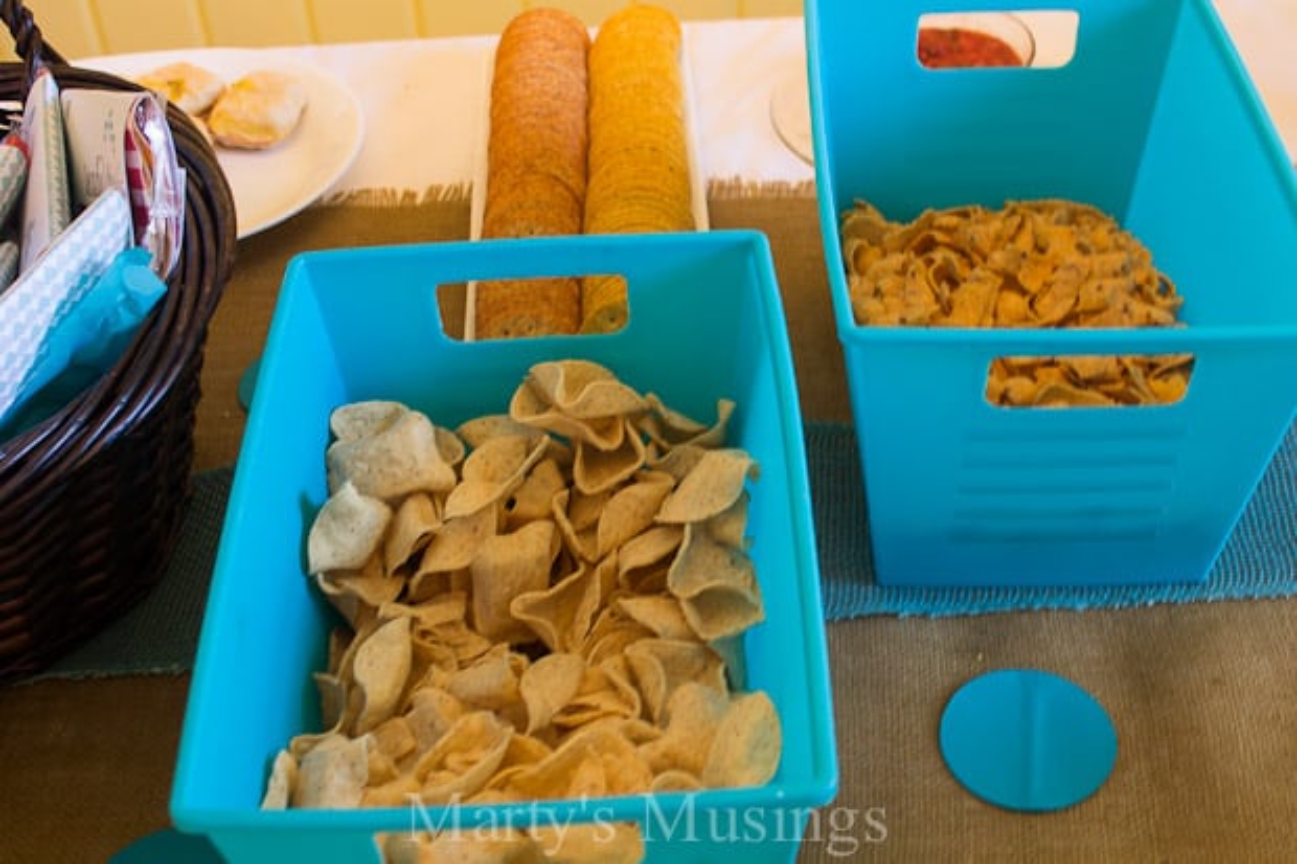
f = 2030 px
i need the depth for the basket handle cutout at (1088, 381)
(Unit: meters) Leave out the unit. 1.0
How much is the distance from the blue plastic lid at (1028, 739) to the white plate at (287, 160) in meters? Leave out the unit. 0.6
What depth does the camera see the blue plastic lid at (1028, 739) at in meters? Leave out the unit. 1.0
